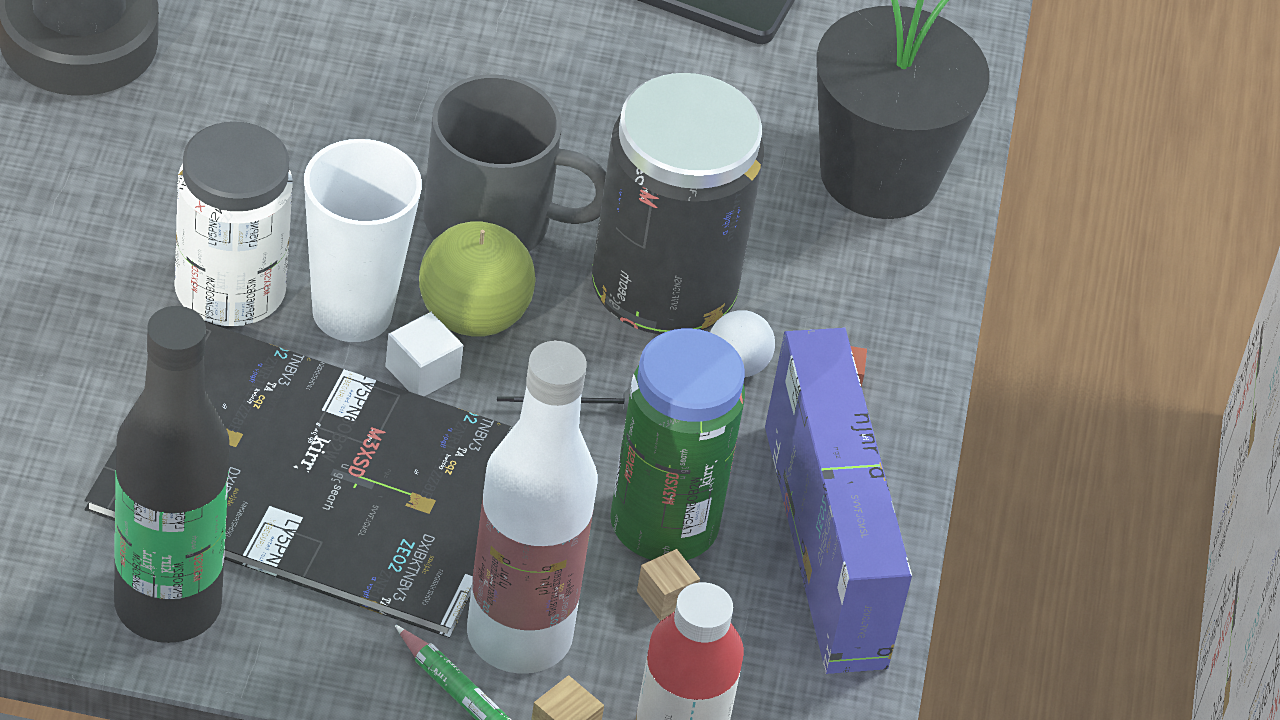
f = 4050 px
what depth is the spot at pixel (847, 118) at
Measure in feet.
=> 8.0 feet.
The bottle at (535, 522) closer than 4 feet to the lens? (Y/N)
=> N.
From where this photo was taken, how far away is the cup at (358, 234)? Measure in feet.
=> 7.6 feet.
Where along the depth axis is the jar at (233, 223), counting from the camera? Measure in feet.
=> 7.6 feet.
